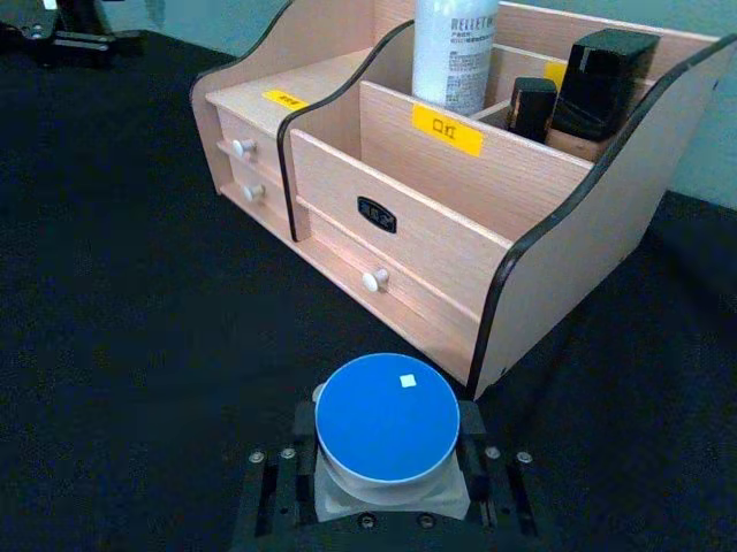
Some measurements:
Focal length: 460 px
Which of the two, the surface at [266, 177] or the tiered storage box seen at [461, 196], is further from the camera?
the surface at [266, 177]
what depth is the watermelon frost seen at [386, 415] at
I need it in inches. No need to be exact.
6 inches
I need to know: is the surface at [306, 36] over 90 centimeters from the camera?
no
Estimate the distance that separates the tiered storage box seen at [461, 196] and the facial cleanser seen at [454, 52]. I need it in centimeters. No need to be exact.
8 centimeters
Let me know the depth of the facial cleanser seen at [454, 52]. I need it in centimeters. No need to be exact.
24 centimeters
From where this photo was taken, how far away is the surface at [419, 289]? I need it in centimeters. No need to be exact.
25 centimeters
